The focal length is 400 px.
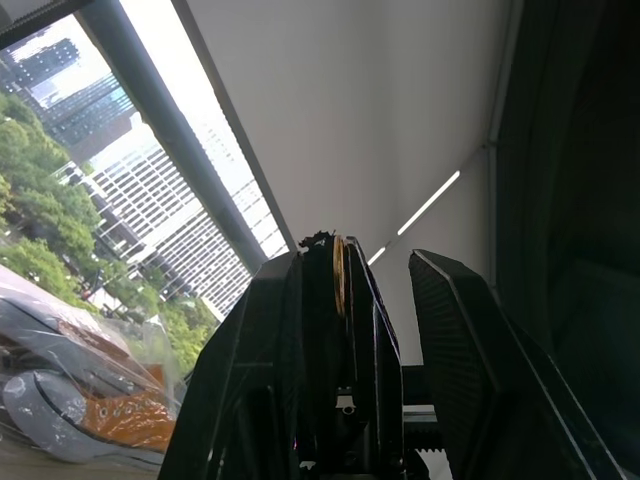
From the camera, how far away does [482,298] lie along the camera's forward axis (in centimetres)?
7.6

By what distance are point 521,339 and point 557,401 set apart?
1.1 centimetres

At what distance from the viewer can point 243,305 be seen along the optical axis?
78 mm

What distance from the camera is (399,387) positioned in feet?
0.39

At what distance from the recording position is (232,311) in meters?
0.08

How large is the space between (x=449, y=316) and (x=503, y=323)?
0.41 inches

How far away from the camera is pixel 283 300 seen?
3.05 inches

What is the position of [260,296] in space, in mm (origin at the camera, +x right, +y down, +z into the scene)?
(-12, 11, 78)

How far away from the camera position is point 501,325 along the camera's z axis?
71mm

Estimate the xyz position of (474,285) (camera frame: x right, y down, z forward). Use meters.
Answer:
(0.031, 0.009, 0.079)

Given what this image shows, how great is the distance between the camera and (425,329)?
9.6cm

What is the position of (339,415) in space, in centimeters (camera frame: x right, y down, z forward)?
(0.5, 4.8, 10.9)

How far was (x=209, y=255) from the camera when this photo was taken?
1487 mm

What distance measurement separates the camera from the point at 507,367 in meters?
0.06
